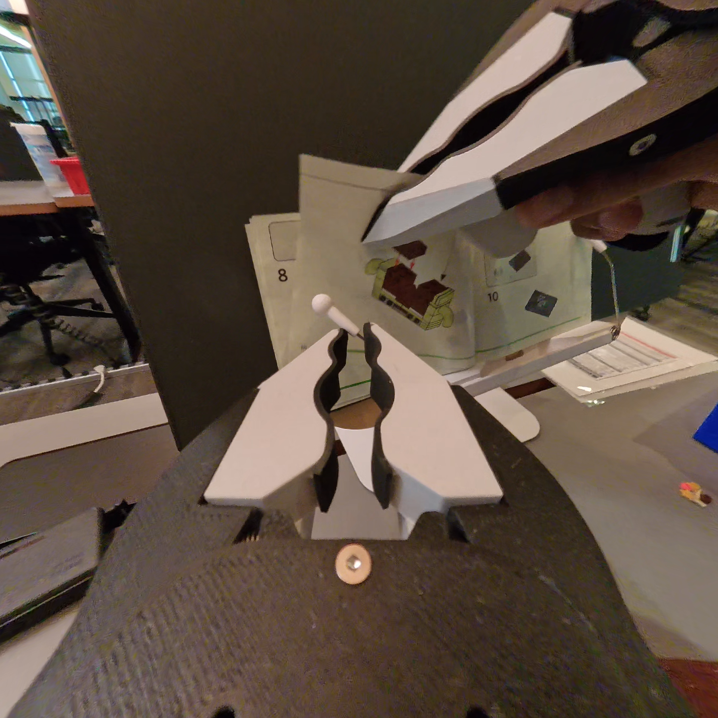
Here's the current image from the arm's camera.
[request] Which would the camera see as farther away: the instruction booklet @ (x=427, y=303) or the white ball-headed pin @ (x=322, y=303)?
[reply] The instruction booklet.
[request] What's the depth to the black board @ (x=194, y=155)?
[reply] Around 12.6 centimetres.
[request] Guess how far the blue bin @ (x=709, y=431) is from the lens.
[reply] Around 32.3 centimetres.
